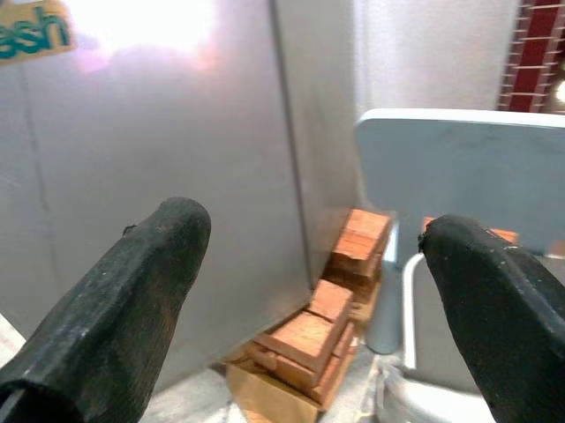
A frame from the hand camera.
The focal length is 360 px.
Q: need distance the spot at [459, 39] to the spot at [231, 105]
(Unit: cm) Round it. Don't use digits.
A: Fifty-one centimetres
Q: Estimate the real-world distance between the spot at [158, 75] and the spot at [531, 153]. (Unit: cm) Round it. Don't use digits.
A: Forty-five centimetres
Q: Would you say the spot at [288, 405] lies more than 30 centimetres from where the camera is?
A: Yes
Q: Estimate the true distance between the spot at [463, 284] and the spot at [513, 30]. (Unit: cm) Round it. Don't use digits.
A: Seventy-three centimetres
